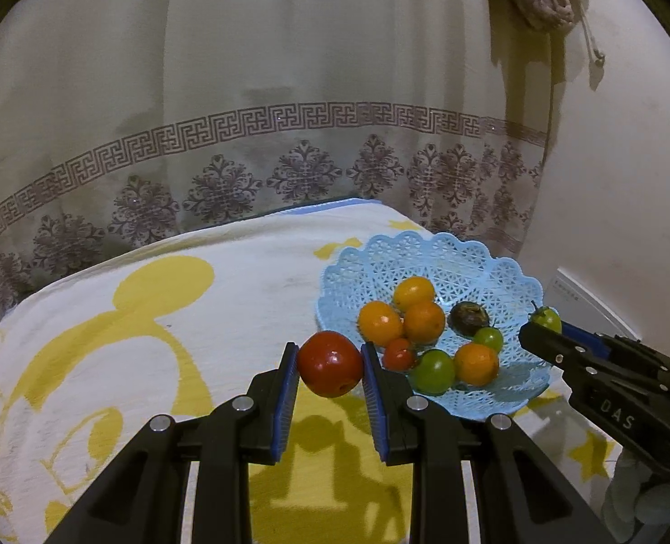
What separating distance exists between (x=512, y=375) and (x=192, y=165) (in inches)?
19.77

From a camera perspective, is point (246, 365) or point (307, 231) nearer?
point (246, 365)

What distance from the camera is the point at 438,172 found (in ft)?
1.86

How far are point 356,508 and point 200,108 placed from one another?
51.5 centimetres

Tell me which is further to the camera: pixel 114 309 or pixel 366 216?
pixel 366 216

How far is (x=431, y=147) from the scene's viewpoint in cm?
45.9

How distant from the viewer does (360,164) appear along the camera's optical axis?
535mm

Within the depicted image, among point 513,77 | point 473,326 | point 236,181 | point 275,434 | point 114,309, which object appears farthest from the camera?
point 513,77

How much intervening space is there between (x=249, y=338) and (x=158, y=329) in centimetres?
10.7

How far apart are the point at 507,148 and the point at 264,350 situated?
929 millimetres

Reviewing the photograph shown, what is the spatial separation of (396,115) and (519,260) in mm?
741

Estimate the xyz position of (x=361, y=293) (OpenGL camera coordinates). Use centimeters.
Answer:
(2.6, -2.0, -27.0)

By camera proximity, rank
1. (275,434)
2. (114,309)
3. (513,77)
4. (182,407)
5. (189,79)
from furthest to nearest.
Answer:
1. (513,77)
2. (189,79)
3. (114,309)
4. (182,407)
5. (275,434)

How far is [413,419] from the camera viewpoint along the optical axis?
7.2cm

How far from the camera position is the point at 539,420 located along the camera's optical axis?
6.36 inches

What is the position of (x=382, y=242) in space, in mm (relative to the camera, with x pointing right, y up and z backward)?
(51, 32, -292)

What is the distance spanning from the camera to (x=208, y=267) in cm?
34.5

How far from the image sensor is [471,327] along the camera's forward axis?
23.4 centimetres

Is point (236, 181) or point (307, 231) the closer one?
point (307, 231)

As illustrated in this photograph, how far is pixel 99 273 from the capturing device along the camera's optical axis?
32.2 centimetres

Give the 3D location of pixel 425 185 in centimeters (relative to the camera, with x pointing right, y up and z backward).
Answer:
(17.6, 16.9, -50.5)

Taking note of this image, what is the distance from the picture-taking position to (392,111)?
0.50 m

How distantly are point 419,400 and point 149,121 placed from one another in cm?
48.7
